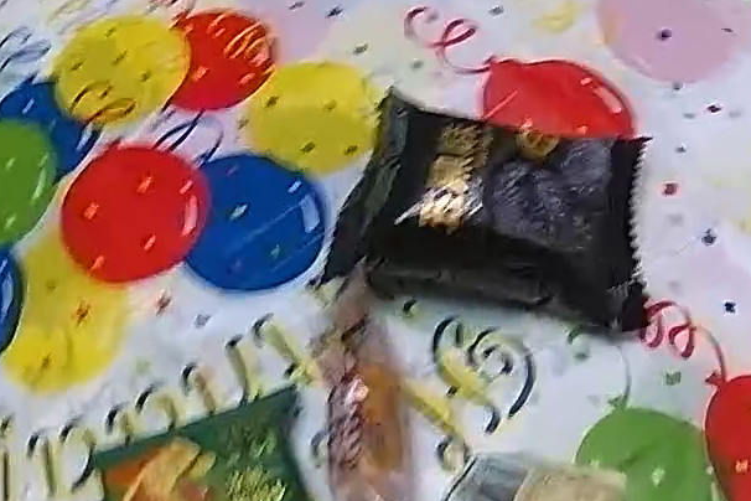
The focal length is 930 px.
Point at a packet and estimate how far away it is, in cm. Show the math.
Location: (457, 206)
Endpoints: (355, 187), (633, 237)
Size in the image = sqrt((633 - 355)^2 + (237 - 187)^2) = 282 px
Real size ≈ 6.8 cm
Distance = focal length * real size / size in the image = 930 * 6.8 / 282 = 22.4 cm
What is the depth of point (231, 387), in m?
0.222
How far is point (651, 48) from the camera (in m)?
0.267
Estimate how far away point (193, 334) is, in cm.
23.0
